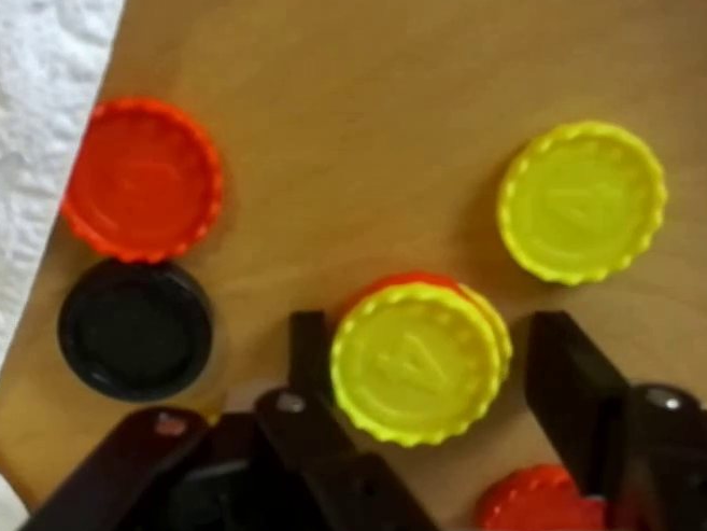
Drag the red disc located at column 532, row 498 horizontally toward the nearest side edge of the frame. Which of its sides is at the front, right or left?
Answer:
right
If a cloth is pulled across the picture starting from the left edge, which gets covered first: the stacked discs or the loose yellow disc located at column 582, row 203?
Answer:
the stacked discs
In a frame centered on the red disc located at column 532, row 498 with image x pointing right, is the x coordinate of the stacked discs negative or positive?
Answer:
negative
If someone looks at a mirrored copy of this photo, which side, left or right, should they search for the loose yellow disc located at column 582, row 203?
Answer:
left
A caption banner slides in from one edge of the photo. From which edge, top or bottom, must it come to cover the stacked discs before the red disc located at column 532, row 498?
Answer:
top
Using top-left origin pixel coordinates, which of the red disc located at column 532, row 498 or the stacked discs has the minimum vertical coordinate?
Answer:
the stacked discs
